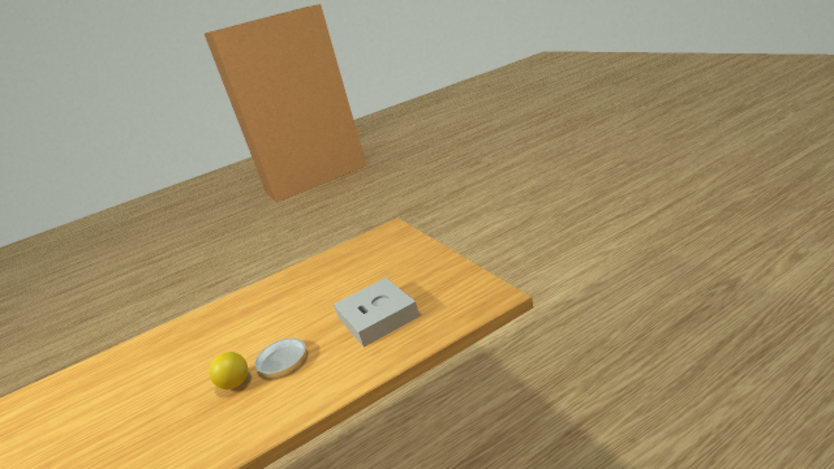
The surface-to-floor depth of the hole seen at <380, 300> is 7 millimetres.
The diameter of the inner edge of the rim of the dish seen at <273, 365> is 89 millimetres.
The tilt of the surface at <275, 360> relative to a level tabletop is 1 degree.
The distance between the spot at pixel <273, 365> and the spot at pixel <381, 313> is 226 millimetres.
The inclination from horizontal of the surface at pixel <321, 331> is 0 degrees.
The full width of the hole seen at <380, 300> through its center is 37 millimetres.
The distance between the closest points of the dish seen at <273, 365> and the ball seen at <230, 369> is 13 millimetres.
